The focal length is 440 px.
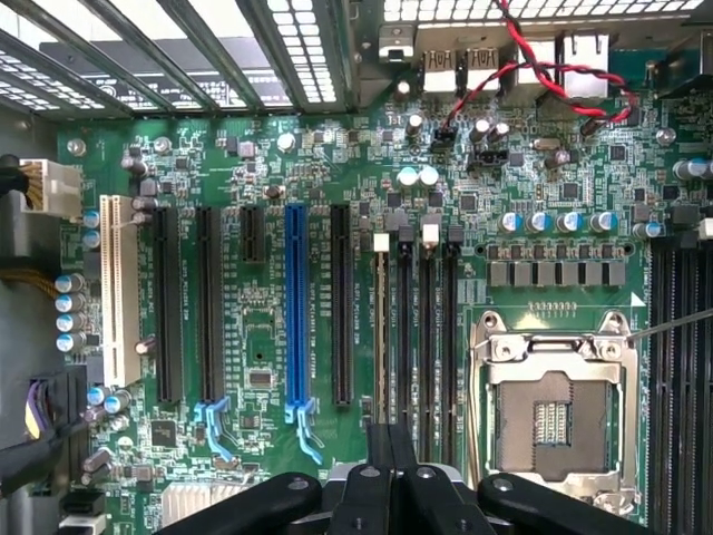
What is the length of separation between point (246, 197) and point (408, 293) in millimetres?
87

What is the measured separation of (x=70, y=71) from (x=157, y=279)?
0.09m

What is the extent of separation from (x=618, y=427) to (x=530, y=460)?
0.04 m

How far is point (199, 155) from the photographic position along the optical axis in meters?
0.20

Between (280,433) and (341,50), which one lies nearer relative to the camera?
(341,50)

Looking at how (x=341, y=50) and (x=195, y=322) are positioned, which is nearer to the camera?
(x=341, y=50)

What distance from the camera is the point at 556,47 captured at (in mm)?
170

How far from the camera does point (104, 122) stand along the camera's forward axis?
0.21 m

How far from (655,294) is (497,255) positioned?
2.87 inches

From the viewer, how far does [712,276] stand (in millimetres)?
192

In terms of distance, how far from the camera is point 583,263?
0.19 meters

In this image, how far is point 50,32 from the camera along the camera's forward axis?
13.2 centimetres

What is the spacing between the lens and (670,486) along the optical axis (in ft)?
0.65

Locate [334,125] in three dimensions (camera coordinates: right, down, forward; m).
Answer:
(-0.010, -0.068, 0.202)

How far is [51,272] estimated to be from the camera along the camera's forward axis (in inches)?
8.05

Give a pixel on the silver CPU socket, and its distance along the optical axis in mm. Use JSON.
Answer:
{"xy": [554, 412], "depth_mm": 201}

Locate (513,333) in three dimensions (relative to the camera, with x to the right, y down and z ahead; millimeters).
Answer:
(72, 28, 200)
